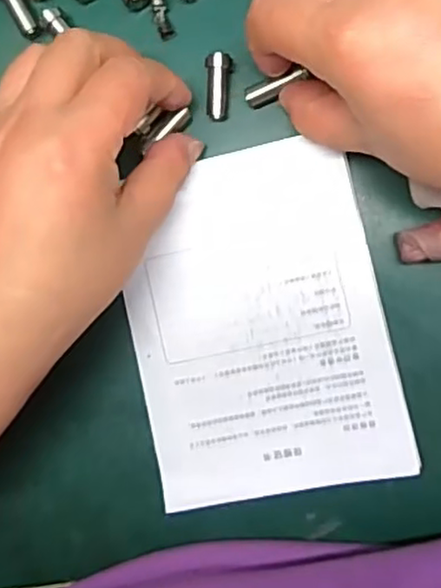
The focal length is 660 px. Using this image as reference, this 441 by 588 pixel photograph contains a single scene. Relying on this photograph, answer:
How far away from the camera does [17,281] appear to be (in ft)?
0.708

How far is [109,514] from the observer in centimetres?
29.1

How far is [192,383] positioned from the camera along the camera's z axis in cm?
28.4

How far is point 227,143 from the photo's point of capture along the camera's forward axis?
0.919 feet

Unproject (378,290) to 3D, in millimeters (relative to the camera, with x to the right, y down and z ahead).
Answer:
(63, -2, 270)

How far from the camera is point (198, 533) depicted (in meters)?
0.287

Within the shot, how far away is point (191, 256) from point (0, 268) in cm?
8.7

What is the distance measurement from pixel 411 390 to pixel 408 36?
0.142 m

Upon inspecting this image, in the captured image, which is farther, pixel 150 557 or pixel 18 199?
pixel 150 557

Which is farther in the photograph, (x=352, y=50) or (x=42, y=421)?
(x=42, y=421)

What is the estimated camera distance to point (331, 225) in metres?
0.271

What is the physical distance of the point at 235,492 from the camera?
0.922 feet

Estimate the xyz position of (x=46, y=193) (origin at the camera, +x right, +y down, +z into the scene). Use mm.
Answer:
(-56, -33, 210)

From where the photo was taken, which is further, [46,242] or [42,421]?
[42,421]

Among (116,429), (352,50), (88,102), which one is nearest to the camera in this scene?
(352,50)

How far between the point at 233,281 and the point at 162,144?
64 millimetres

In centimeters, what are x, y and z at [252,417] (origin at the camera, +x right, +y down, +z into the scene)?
(1.3, 5.0, 28.1)

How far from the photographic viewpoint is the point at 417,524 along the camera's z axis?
0.897 feet

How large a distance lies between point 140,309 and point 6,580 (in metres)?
0.128

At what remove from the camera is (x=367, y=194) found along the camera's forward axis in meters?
0.272

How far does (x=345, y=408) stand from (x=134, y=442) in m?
0.088

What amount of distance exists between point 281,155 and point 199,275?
6.1 cm

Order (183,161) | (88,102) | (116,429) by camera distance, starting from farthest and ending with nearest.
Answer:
(116,429) > (183,161) > (88,102)
